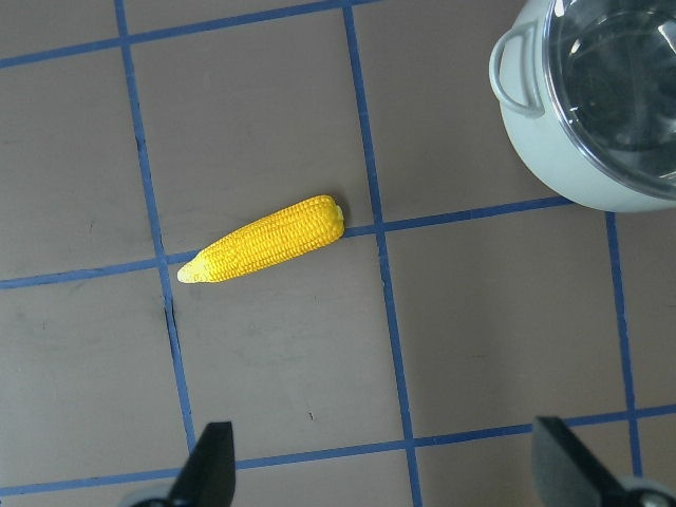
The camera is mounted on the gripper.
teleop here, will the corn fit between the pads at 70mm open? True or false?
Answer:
True
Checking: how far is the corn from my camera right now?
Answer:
Roughly 480mm
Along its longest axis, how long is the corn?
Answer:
Roughly 185mm
